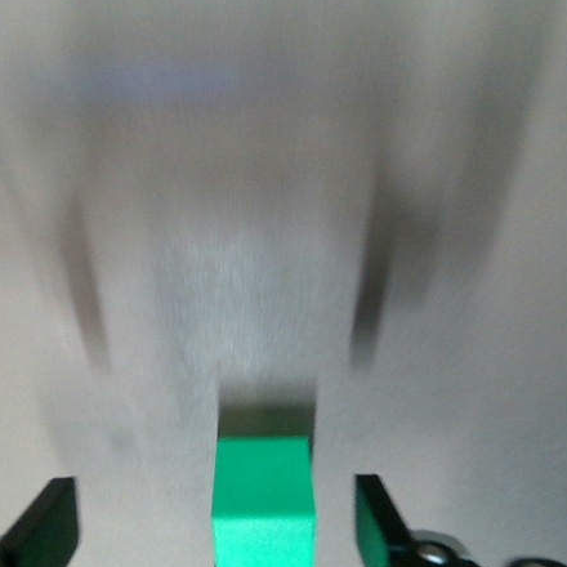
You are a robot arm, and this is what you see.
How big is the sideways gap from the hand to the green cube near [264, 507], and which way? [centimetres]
Right 1.6 cm
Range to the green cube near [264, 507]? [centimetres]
16.9 cm
